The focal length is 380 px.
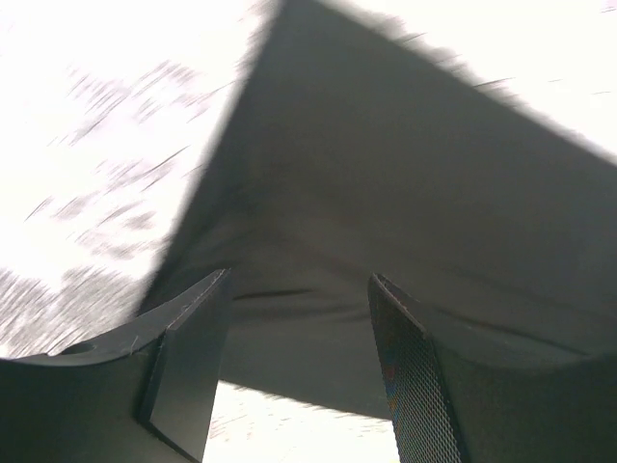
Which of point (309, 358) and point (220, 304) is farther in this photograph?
point (309, 358)

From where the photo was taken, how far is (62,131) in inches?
6.99

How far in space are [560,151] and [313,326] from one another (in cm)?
19.1

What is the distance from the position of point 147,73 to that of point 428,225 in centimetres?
17.5

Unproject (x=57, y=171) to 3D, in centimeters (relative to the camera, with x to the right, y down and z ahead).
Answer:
(-11.9, -3.1, 18.3)

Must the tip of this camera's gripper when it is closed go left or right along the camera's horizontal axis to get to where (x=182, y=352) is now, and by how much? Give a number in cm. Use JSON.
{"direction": "left", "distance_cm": 2.8}

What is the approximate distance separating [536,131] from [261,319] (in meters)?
0.20

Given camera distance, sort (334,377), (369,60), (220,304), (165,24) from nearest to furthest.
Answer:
1. (220,304)
2. (165,24)
3. (369,60)
4. (334,377)

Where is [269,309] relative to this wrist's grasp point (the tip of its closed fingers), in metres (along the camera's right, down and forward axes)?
(-0.018, 0.027, 0.080)

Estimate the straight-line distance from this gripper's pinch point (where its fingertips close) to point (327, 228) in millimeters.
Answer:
77

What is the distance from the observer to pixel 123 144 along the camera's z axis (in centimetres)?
18.5

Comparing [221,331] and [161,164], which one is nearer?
[221,331]

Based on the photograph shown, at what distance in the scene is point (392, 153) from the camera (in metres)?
0.21

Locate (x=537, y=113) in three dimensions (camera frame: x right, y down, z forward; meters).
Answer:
(0.142, -0.073, 0.224)

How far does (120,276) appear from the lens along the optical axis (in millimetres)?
205

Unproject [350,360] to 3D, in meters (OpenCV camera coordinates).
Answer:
(0.033, 0.084, 0.255)

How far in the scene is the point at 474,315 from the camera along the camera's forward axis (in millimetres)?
235

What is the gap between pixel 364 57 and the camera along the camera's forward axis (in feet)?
0.64

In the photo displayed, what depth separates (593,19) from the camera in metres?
0.21

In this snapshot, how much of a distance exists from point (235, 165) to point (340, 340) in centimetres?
13.1

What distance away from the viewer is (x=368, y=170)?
21.4cm

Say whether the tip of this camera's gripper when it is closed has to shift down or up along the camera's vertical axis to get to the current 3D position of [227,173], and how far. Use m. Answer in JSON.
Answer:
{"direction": "up", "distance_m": 0.051}

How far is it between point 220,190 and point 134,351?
0.452ft

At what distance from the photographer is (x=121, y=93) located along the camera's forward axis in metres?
0.18

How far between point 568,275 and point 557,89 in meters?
0.13

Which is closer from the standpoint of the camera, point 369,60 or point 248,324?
point 369,60

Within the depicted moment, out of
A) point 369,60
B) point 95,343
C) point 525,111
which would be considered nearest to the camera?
point 95,343
